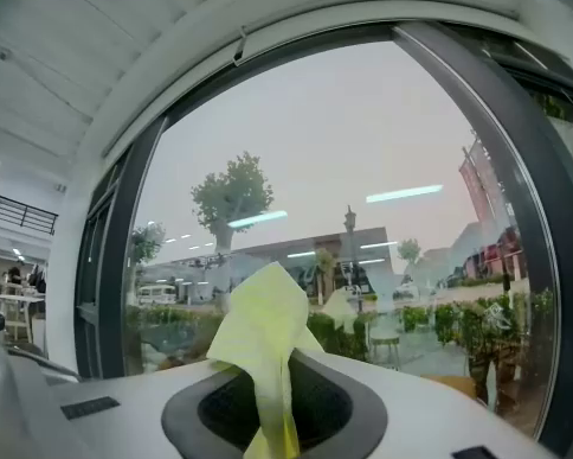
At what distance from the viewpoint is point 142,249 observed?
2.576 ft

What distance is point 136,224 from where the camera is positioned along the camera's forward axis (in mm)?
848

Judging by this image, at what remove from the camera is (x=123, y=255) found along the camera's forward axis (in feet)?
2.390

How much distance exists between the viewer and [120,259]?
70.7 centimetres

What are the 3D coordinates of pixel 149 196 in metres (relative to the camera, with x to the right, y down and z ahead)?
(-0.792, -0.216, 0.899)

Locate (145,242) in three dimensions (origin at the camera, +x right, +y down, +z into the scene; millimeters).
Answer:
(-746, 47, 797)

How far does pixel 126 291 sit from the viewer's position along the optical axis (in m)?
0.686

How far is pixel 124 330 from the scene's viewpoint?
2.018ft

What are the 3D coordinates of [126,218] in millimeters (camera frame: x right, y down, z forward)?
(-868, -87, 783)

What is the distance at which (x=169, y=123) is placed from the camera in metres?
1.119

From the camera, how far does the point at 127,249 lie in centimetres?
75.1

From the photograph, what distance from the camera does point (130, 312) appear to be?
2.189 ft
